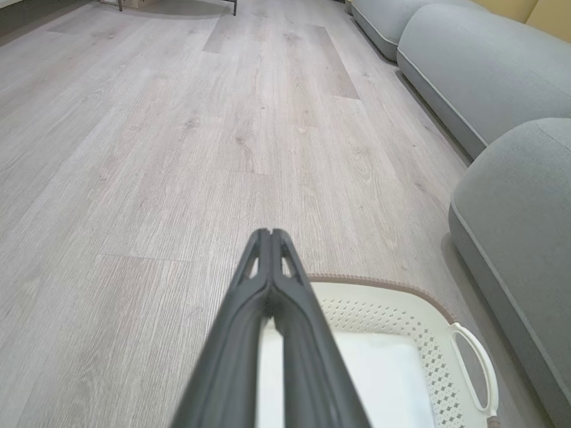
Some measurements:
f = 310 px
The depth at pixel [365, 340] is 49.7 centimeters.
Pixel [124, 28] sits 151.6 centimeters from the camera.
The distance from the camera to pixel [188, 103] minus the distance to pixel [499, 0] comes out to -56.6 centimeters.
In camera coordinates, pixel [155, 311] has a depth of 53.7 centimeters.
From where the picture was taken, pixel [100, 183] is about 73.1 centimeters away.
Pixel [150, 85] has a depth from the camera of 112.1 centimeters.
